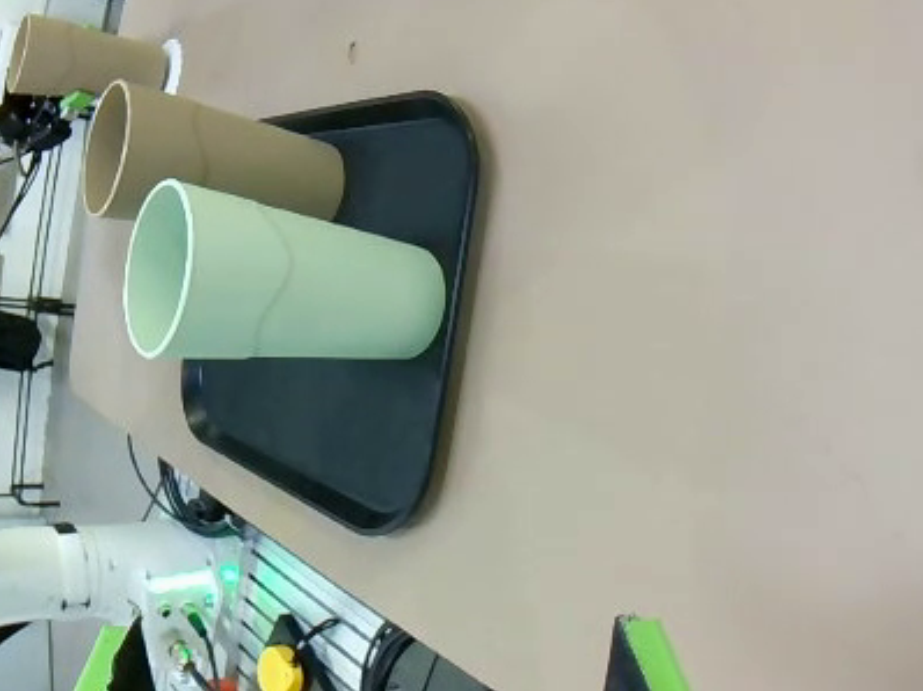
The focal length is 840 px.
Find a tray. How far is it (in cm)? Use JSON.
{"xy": [342, 432], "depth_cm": 54.5}
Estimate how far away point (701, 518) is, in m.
0.33
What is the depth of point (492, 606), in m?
0.42
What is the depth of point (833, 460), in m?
0.28
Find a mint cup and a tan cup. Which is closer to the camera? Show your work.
Mint cup: pixel (233, 277), depth: about 37.7 cm
Tan cup: pixel (151, 135), depth: about 45.9 cm
Depths: 37.7 < 45.9
Answer: mint cup
